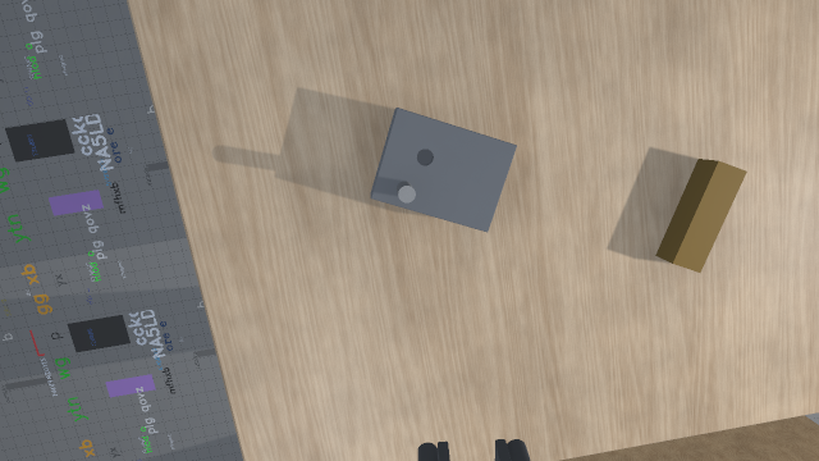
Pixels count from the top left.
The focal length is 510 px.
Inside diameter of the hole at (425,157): 10 millimeters
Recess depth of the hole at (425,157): 8 millimeters
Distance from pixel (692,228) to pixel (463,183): 162 millimeters
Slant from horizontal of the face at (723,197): 0°
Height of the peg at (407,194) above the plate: 24 millimeters
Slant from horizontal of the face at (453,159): 0°
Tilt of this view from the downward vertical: 13°
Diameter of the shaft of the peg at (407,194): 10 millimeters
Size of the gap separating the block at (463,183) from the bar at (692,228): 133 millimeters
